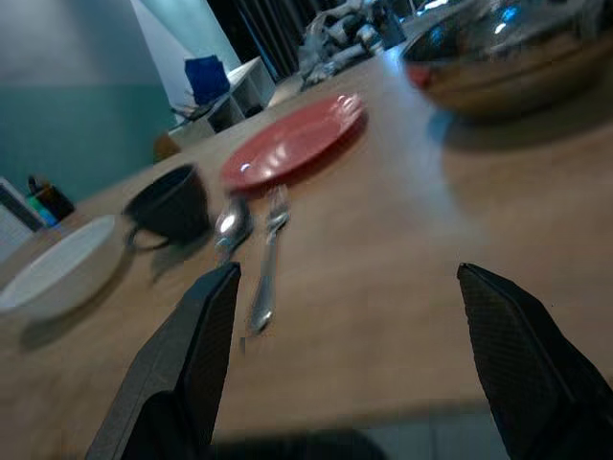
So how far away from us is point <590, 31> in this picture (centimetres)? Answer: 22 centimetres
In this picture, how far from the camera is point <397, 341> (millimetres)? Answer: 188 millimetres
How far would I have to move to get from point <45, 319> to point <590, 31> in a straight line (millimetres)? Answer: 529 millimetres
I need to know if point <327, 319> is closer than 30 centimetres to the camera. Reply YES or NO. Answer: YES
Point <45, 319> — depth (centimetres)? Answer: 42 centimetres
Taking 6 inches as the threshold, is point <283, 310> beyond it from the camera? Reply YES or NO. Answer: YES
